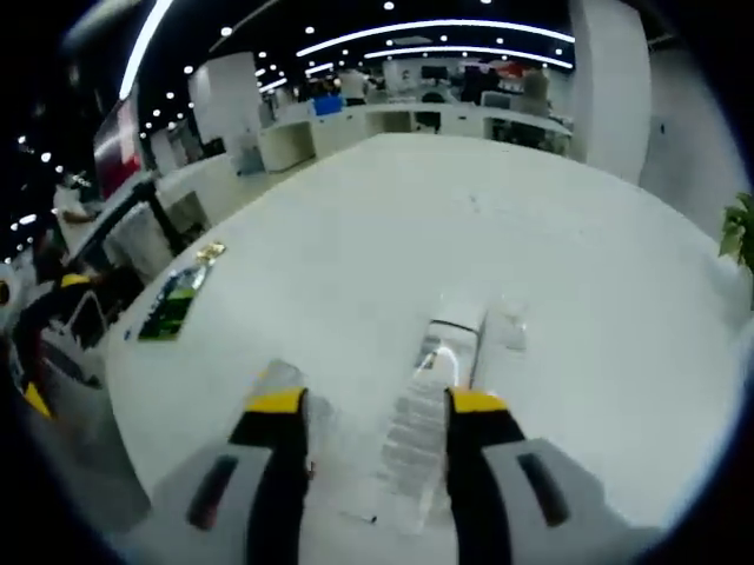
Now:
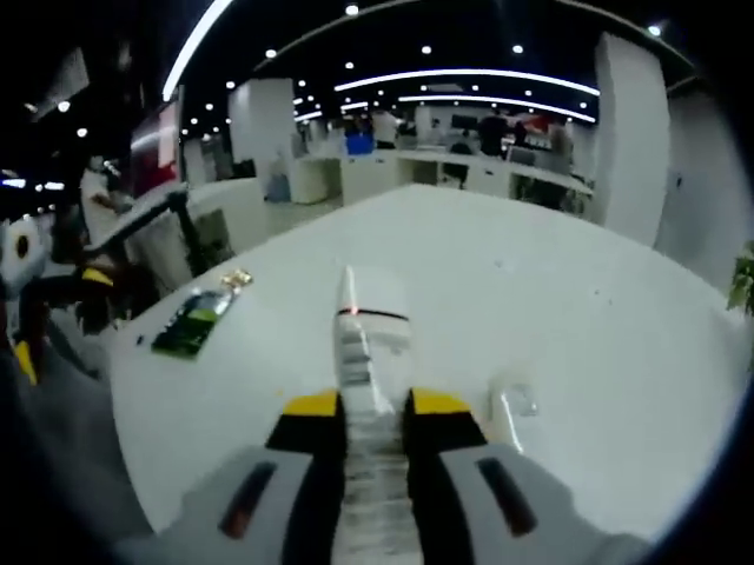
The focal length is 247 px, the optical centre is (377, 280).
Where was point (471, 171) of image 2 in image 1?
[444, 117]
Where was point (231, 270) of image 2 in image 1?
[205, 244]
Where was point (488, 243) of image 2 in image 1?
[463, 181]
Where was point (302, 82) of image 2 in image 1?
[262, 54]
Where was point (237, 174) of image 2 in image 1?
[206, 154]
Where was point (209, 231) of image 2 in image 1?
[185, 216]
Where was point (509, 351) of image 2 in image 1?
[492, 285]
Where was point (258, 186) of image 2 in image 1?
[229, 162]
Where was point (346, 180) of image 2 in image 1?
[318, 141]
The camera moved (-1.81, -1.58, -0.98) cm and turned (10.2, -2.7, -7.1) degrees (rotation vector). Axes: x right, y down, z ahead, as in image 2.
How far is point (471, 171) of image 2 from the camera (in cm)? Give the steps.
Same point in image 1: (444, 117)
Lens distortion: too large to triangulate
Estimated depth ≈ 190.0 cm
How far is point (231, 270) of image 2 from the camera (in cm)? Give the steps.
Same point in image 1: (205, 244)
Lens distortion: too large to triangulate
Estimated depth ≈ 43.4 cm
